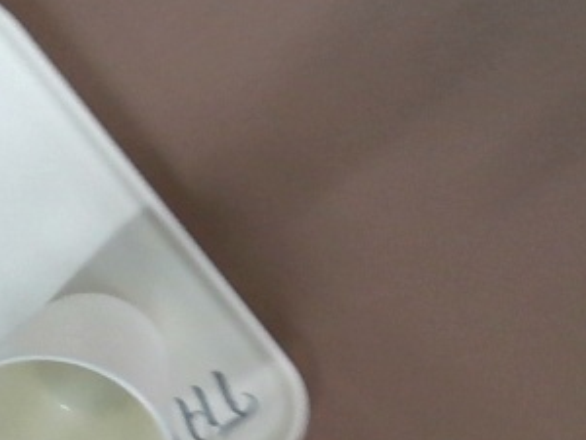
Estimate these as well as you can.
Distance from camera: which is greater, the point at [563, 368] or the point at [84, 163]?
Of the point at [563, 368] and the point at [84, 163], the camera is farther from the point at [563, 368].
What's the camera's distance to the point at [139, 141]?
The camera sees the point at [139, 141] at a depth of 277 millimetres.
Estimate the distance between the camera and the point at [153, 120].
The depth of the point at [153, 120] is 276 millimetres.
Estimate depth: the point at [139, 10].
The range from the camera to the point at [139, 10] is 266 millimetres.
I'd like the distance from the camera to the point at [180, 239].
The point at [180, 239] has a depth from the camera of 280 millimetres.
